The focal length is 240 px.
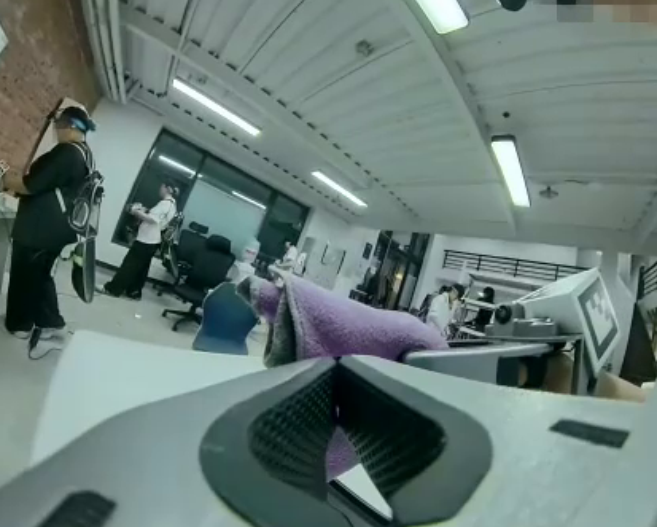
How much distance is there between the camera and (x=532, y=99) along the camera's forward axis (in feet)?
4.401

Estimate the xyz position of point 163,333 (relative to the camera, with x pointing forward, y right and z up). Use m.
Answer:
(2.183, -1.694, -0.751)

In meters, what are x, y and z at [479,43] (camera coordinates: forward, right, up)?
(1.122, 1.081, 1.531)

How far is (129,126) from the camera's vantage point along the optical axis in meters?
2.972

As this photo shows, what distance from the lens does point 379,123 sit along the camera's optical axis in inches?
96.99

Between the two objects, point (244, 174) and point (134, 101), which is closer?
point (134, 101)

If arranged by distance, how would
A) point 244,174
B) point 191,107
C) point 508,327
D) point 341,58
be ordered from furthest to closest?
point 244,174 → point 191,107 → point 341,58 → point 508,327

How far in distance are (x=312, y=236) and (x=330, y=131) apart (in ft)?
7.117

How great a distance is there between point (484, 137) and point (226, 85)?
9.165ft

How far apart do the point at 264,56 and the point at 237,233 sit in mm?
3315

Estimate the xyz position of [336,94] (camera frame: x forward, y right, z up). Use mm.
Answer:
(2209, 83, 1801)

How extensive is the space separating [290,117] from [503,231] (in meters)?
3.962

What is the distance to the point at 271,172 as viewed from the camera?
14.907 ft

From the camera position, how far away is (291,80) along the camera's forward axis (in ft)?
7.104

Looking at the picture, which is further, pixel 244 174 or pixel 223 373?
pixel 244 174

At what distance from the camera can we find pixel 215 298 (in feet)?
5.741

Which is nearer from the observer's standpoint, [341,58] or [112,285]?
[341,58]

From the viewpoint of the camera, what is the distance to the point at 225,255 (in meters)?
3.036

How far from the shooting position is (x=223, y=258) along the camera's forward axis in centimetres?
301.4

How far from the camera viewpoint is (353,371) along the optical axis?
3.82 inches

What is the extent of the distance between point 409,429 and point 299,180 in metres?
4.951

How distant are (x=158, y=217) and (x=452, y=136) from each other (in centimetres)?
360.4

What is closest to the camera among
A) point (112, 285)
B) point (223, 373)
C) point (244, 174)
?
point (223, 373)
